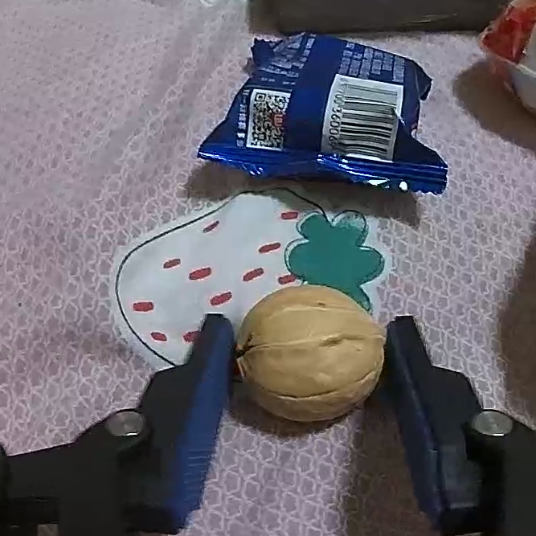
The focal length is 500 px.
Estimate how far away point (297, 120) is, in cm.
14.1
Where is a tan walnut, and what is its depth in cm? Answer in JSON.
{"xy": [313, 351], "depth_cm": 10.2}
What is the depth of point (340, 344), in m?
0.103
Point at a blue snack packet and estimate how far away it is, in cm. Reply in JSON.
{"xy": [323, 116], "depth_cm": 14.1}
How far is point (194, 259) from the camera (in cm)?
13.2
